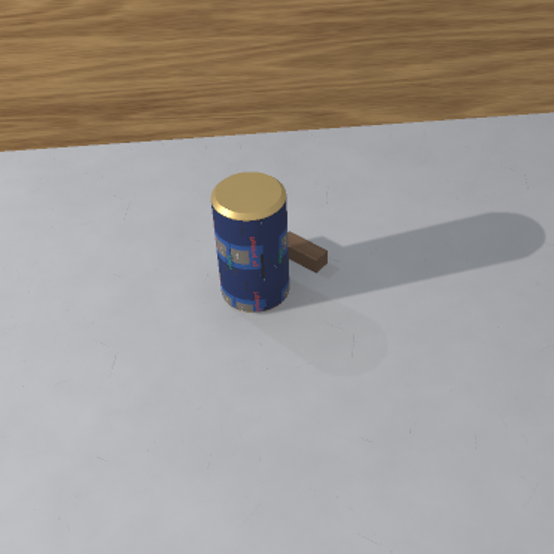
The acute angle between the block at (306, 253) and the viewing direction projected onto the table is 49 degrees.
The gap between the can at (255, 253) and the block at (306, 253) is 0.022 meters.
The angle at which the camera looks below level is 44 degrees.
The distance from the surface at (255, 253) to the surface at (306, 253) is 0.100 meters.
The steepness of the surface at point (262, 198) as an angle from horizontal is 0 degrees.
